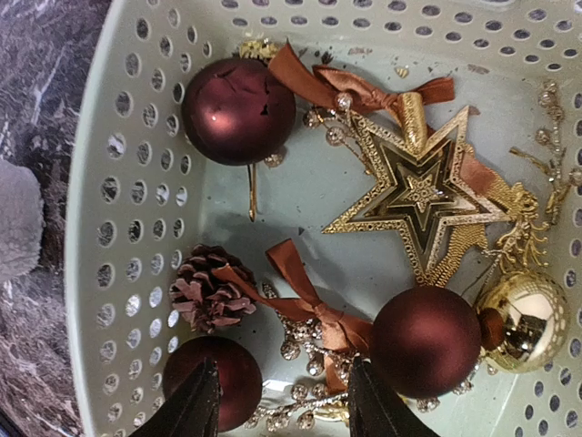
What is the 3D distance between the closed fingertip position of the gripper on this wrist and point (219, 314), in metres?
0.05

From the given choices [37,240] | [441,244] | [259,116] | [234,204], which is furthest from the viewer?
[37,240]

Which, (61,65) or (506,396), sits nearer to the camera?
(506,396)

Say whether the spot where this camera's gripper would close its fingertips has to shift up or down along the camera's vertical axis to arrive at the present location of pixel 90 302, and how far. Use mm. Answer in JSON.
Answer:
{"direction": "up", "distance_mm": 24}

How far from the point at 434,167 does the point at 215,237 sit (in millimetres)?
113

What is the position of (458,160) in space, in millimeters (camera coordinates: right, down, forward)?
(82, -27, 128)

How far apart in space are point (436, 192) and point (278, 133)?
7.6 cm

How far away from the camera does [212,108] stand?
108mm

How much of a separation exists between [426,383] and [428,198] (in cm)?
8.0

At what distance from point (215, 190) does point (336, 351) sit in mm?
101

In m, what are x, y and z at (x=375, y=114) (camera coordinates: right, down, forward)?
(0.044, -0.050, 0.139)

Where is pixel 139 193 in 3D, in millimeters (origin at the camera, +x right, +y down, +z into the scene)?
(-54, -10, 108)

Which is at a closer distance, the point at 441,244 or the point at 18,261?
the point at 441,244

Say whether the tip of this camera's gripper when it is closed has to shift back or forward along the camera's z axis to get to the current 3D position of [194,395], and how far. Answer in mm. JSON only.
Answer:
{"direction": "back", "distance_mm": 23}

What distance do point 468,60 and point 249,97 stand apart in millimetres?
116

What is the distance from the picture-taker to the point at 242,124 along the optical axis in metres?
0.11

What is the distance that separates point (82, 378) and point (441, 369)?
130 millimetres

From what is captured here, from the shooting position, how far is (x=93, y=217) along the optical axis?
8.7 cm

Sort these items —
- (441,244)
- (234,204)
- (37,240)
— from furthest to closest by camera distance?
1. (37,240)
2. (234,204)
3. (441,244)

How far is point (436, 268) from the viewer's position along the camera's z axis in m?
0.13

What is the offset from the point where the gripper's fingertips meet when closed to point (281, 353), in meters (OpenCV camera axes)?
(-0.001, 0.015, 0.052)

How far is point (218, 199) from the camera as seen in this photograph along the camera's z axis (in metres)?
0.16

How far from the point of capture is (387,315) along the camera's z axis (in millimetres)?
113

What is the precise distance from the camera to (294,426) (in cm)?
15.3

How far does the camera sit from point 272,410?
15.4 cm

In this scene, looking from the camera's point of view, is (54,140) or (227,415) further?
(54,140)

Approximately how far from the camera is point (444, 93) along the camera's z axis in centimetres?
12.9
